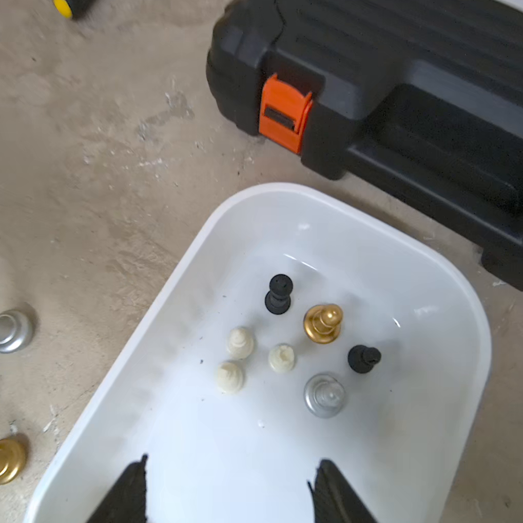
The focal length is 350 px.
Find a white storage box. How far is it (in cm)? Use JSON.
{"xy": [110, 383], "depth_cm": 17.7}
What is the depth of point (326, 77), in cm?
21.8
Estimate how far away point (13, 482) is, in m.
0.226
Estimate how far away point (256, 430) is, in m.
0.226
